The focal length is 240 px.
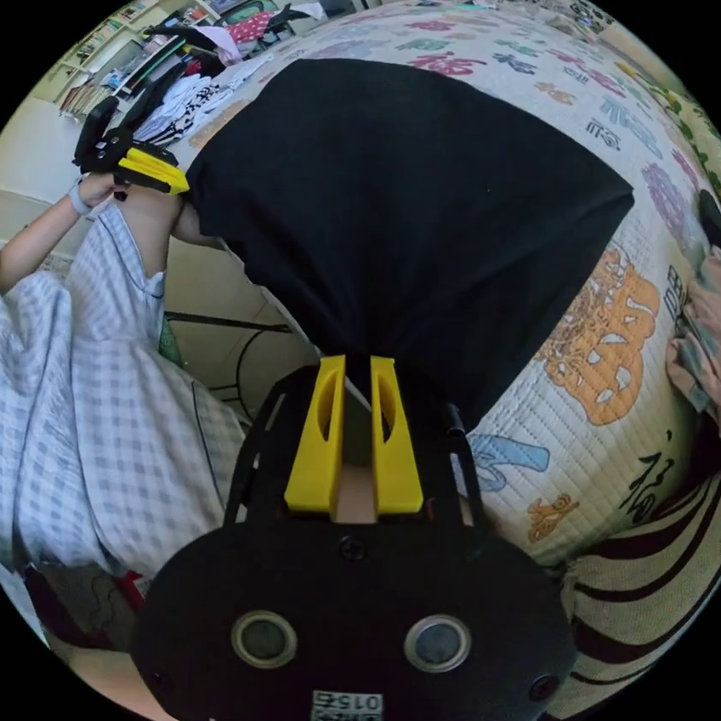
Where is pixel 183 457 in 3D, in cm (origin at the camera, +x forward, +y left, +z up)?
(16.2, 15.3, -8.3)

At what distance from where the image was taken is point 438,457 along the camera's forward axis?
0.07 metres

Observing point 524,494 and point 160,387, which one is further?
point 160,387

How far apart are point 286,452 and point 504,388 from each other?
0.16 metres

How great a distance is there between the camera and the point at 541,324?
0.489 ft

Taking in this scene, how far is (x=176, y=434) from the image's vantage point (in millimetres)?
172

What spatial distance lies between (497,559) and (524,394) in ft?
0.50

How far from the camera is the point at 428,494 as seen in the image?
0.06 meters

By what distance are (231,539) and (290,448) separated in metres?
0.03

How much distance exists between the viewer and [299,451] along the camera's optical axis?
7.2 centimetres

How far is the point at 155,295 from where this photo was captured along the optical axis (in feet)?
0.92

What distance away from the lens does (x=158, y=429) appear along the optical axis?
0.528ft

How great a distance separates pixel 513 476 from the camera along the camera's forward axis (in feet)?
0.50

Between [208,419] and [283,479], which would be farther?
[208,419]

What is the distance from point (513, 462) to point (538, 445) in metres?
0.02

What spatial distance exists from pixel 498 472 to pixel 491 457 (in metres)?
0.01

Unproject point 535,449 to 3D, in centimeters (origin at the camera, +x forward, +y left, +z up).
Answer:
(14.9, -13.6, -6.8)

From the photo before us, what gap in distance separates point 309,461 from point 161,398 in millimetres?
212

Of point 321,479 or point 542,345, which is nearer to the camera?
point 321,479

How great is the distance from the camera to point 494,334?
15.8 cm

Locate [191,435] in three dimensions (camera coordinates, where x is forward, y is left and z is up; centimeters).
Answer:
(18.2, 15.6, -6.9)

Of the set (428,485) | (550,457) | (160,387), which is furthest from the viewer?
(160,387)

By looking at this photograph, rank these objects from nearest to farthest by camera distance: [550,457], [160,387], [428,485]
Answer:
1. [428,485]
2. [550,457]
3. [160,387]
